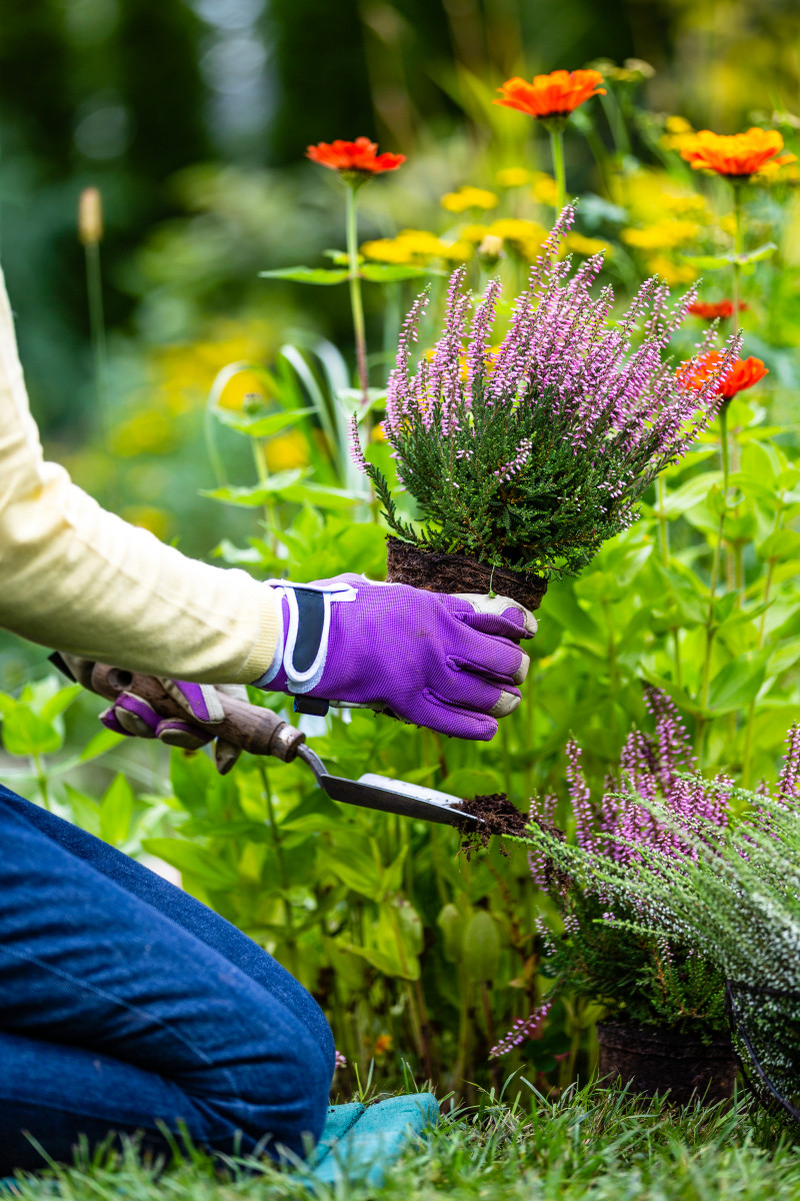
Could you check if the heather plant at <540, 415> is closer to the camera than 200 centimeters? yes
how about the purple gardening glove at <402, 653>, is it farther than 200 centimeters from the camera no
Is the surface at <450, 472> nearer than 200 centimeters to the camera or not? yes
